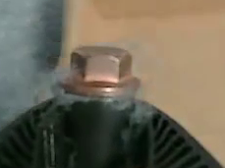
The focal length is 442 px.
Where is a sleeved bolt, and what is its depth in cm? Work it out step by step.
Pixel: (102, 71)
Edges: (69, 71), (132, 71)
Apparent size = 132 - 69 = 63 px
Physical size: about 1.7 cm
Distance from the camera = focal length * physical size / apparent size = 442 * 1.7 / 63 = 11.9 cm
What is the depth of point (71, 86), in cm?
11.5
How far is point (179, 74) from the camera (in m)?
0.243
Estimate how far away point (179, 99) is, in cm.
23.4
